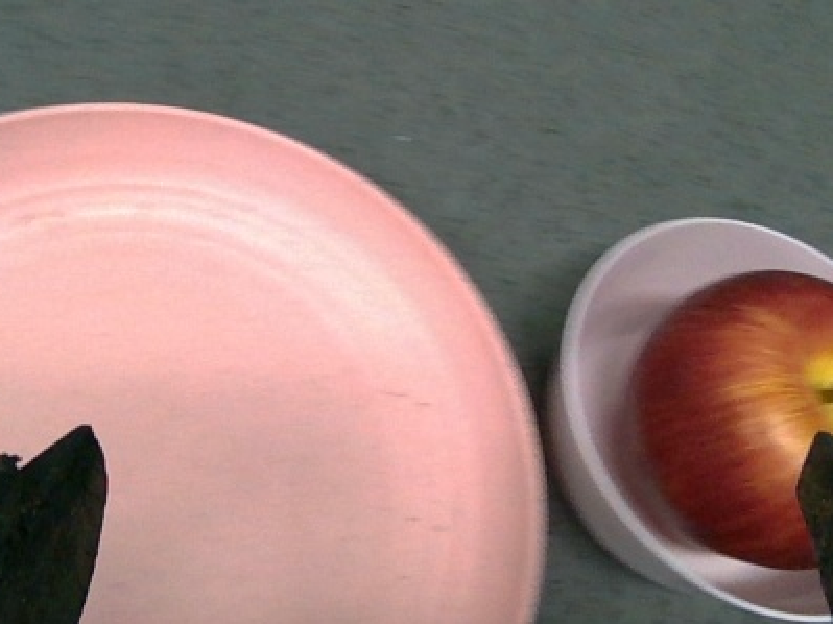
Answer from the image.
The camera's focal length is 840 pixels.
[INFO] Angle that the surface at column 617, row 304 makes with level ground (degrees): 47
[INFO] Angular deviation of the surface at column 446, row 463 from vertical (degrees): 63
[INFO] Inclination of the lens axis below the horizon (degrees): 59
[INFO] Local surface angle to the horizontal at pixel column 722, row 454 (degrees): 61
